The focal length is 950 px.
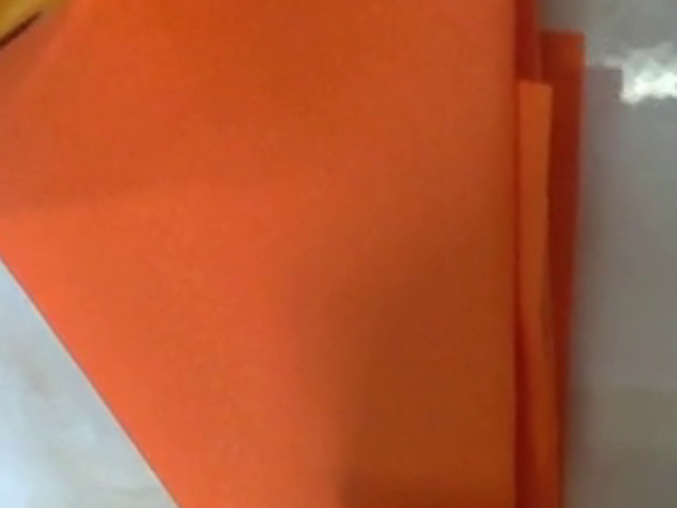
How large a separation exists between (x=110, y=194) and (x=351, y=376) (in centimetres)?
3.2

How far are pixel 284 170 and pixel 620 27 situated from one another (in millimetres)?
32

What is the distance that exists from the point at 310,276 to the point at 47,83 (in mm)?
35

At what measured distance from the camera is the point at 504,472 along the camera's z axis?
3.13 inches

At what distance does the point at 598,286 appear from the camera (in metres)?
0.07

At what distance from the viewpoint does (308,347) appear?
8.8cm

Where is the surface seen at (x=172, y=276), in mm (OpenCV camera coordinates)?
(-16, 2, 95)

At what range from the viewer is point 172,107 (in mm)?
89

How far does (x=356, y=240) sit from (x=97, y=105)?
31mm

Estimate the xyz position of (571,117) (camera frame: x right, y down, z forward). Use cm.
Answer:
(1.7, -1.0, 7.0)

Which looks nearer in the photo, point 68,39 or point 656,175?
point 656,175

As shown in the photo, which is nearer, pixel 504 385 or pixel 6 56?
pixel 504 385

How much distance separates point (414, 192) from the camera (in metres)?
0.08

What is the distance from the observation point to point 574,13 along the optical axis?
2.71 inches

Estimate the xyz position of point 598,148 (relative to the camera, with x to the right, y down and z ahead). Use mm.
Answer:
(19, -8, 70)

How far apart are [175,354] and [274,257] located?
0.058ft

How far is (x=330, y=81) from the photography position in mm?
80

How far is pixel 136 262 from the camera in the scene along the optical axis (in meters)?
0.10

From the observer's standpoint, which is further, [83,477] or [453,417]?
[83,477]

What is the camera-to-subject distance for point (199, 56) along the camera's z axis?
3.39 inches
